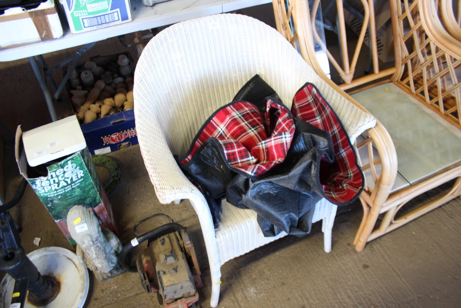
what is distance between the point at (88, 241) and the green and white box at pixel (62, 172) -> 25 cm
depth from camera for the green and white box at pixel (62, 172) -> 164 cm
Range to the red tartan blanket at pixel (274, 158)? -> 141 cm
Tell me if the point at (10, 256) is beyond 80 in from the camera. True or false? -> false
